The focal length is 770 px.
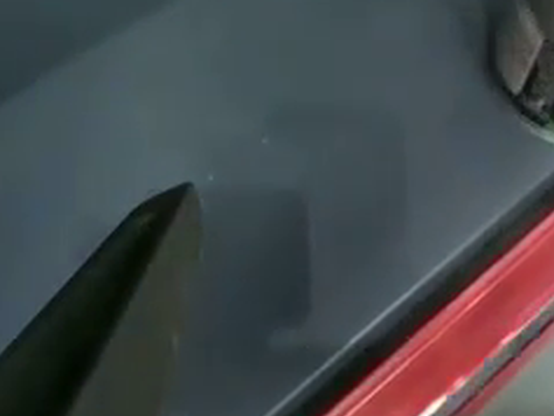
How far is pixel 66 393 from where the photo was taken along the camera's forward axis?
0.093 metres

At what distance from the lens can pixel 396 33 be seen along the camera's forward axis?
0.912 feet

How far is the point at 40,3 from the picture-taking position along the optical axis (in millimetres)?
292

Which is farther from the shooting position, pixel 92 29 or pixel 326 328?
pixel 92 29

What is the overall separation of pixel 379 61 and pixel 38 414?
0.207m

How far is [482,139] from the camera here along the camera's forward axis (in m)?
0.259

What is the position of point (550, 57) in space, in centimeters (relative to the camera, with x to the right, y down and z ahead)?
(8.3, -4.6, 22.7)

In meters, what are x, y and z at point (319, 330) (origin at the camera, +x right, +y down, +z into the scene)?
(0.013, 0.038, 0.237)

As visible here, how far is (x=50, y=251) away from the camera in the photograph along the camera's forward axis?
25.5 cm

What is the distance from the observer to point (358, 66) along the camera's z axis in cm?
27.4

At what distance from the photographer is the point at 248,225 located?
0.253m

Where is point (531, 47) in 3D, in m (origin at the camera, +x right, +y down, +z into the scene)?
(0.079, -0.050, 0.232)

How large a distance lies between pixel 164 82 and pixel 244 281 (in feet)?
0.250

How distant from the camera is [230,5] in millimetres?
287

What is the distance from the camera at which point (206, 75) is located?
0.906ft

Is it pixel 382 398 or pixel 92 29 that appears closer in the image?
pixel 382 398

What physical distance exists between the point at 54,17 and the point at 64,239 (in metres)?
0.082

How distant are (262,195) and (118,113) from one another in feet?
0.184

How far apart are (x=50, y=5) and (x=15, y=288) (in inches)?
4.01

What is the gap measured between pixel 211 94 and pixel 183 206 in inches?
5.95
